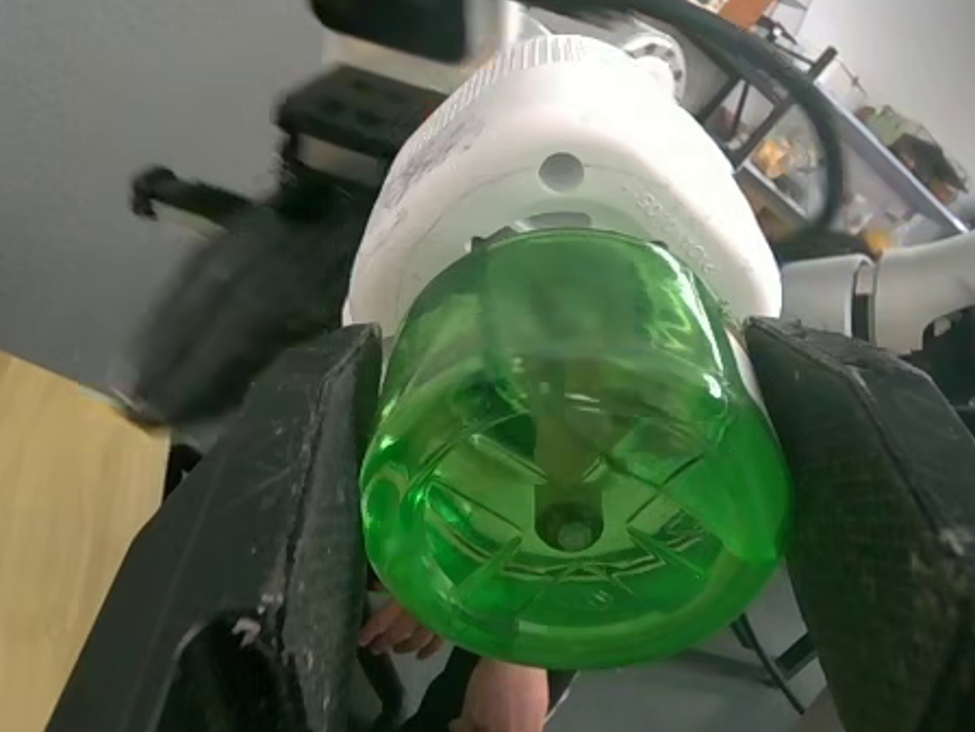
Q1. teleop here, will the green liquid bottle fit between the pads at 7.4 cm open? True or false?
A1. True.

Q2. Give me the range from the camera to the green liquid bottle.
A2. Approximately 8.2 cm.

